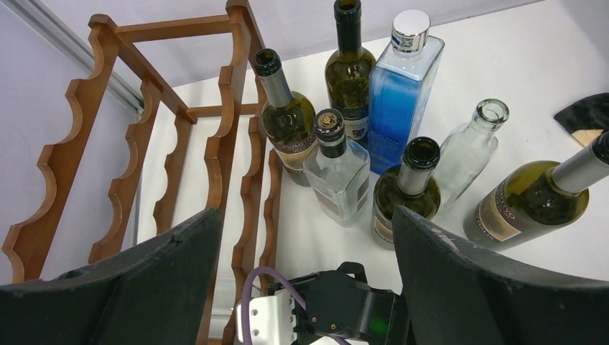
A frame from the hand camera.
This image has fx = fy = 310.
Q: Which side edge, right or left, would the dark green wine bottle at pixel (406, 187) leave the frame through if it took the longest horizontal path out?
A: left
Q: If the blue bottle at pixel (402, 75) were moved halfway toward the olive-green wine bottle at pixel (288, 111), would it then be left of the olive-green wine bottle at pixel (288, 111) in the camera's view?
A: no
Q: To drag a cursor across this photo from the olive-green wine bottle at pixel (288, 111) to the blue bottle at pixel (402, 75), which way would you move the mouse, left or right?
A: right
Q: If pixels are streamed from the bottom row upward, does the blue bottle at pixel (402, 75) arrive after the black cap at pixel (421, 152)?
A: yes
